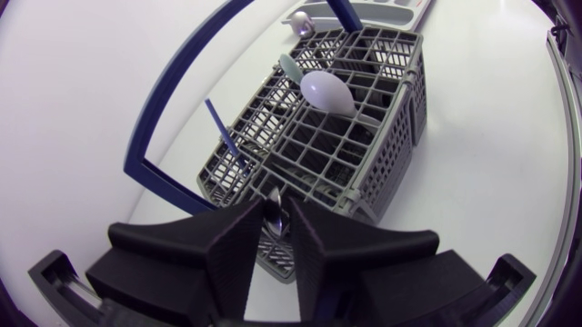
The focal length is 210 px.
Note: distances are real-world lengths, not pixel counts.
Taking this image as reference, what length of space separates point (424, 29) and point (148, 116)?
437 mm

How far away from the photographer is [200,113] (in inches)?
23.38

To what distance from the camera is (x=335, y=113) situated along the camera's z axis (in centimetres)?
13.6

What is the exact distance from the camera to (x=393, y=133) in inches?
5.32

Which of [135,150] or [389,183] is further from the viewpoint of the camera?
[389,183]

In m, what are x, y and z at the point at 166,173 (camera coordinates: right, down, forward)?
(-0.344, 0.074, 0.543)

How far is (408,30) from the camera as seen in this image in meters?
0.25

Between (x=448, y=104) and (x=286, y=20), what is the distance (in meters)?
0.44

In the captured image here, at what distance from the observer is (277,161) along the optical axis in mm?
153

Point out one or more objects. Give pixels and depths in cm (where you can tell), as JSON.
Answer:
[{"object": "white spoon", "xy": [327, 93], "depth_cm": 11.9}, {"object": "silver utensil", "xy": [276, 214]}, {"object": "thin blue stick", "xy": [228, 143], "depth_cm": 16.8}]

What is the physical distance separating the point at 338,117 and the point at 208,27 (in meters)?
0.10

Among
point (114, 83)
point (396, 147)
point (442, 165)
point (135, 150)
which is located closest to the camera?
point (135, 150)

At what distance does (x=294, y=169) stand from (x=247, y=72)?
480 millimetres

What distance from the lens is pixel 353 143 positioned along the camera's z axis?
0.12 meters

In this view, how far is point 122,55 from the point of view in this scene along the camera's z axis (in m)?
0.43

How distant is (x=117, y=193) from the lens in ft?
1.79

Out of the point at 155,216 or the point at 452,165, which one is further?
the point at 155,216

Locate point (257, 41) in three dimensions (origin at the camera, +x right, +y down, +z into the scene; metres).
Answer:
(-0.087, -0.379, 0.657)
